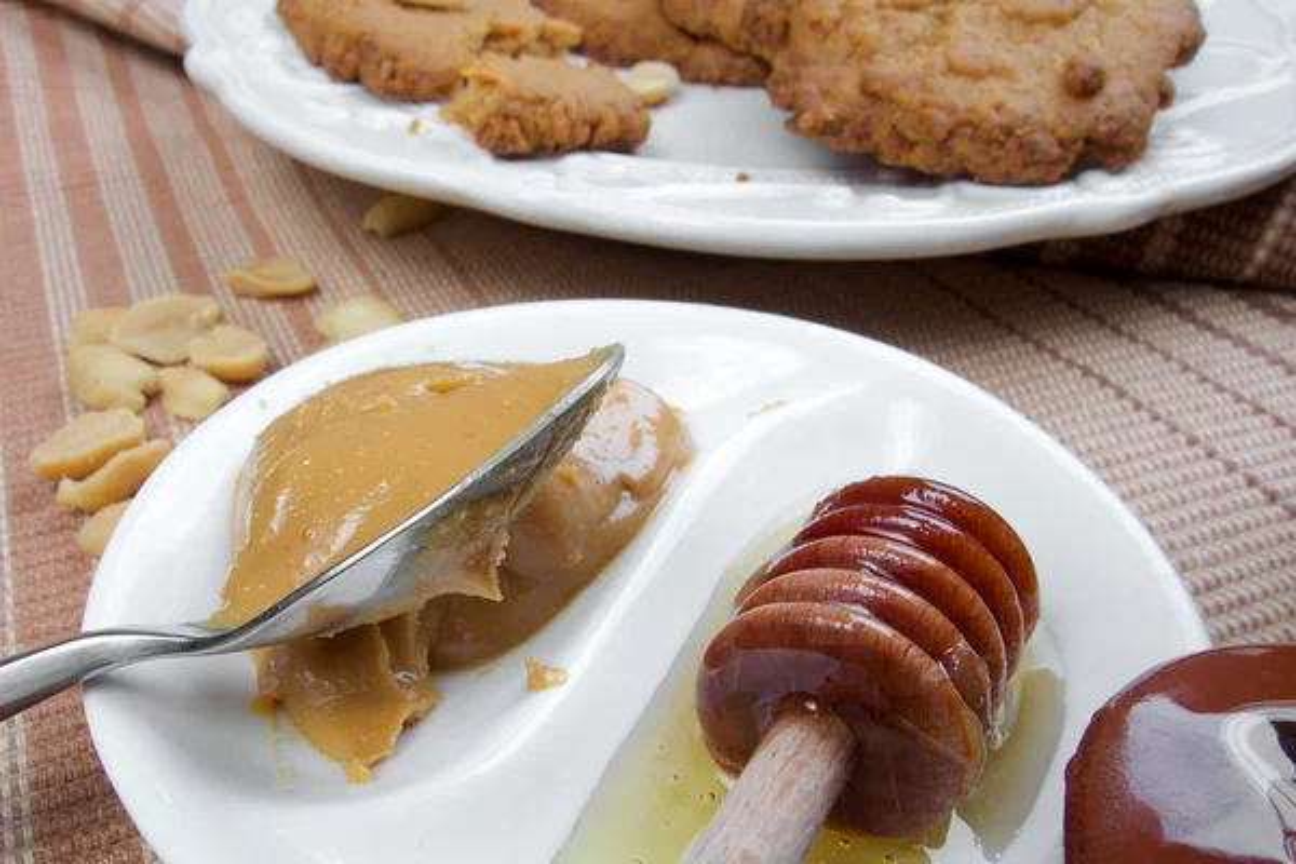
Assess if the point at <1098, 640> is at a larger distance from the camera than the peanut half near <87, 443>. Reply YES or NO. NO.
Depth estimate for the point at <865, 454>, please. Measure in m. It's roughly 0.226m from the lens.
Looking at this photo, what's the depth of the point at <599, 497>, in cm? It's about 21.3cm away.
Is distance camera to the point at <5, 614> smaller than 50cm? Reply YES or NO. YES.
